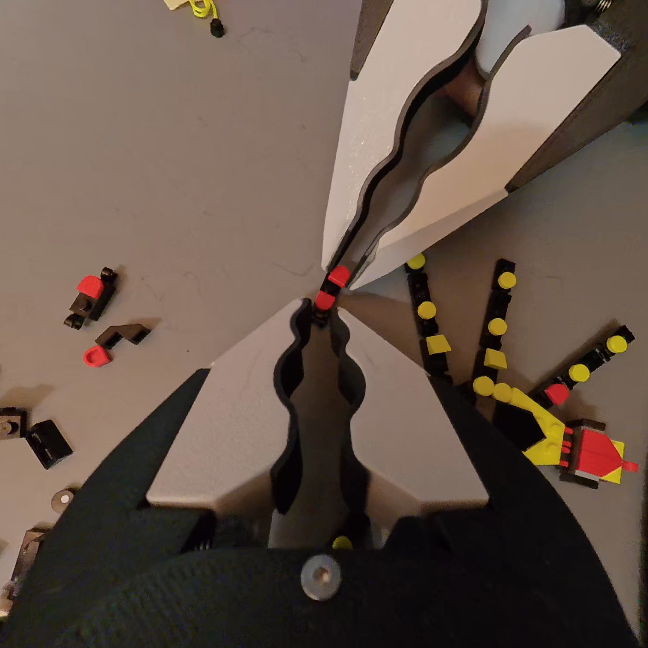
Looking at this photo, what's the depth of the spot at pixel (72, 10)? Use m.
0.181 m
How far is the spot at pixel (505, 627) from the spot at pixel (247, 458)? Use m.
0.050 m
The spot at pixel (63, 484) vs the spot at pixel (51, 18): is the first one nearer the camera?
yes
What distance separates the spot at pixel (505, 627) from the camera? Use m.
0.043 m
Depth to the spot at pixel (247, 458), please. Use m.
0.071 m
Could you tell me how far apart the spot at pixel (51, 18) and the spot at pixel (72, 10) really are? Use m.
0.010 m
